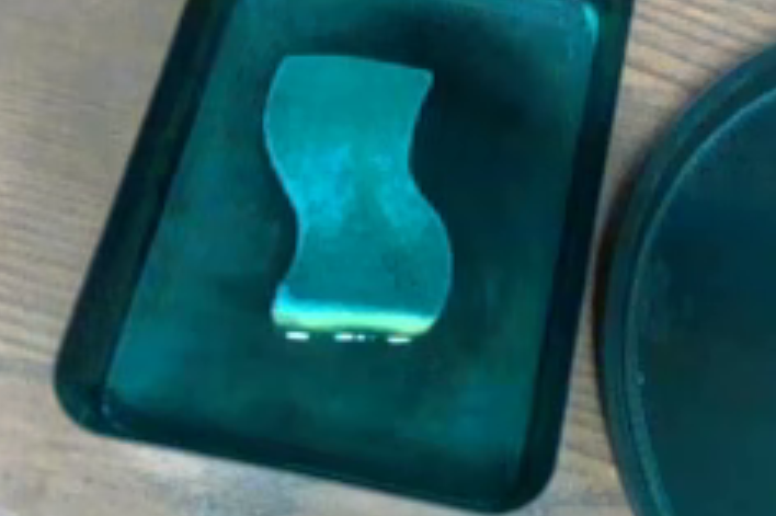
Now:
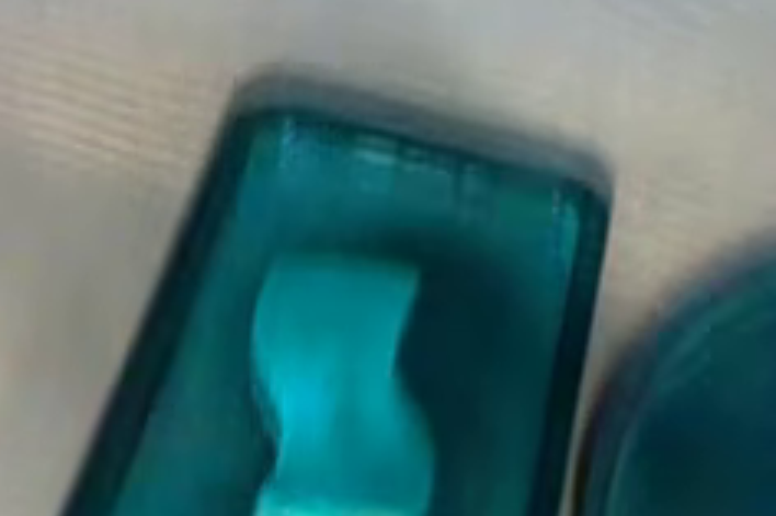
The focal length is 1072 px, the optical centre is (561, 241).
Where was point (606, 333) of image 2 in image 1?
[626, 132]
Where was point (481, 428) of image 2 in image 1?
[499, 225]
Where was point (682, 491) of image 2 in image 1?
[703, 288]
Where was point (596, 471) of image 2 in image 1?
[617, 268]
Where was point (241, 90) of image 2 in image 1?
out of view
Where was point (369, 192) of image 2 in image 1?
out of view
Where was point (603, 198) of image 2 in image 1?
out of view
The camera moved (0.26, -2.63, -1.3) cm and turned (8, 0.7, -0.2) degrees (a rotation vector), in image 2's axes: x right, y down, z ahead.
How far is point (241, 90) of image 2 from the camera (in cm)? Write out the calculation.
Same point in image 1: out of view, so can't triangulate
Depth by eye ≈ 54.7 cm
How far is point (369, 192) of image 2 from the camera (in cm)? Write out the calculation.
Same point in image 1: out of view, so can't triangulate
Depth by eye ≈ 53.1 cm
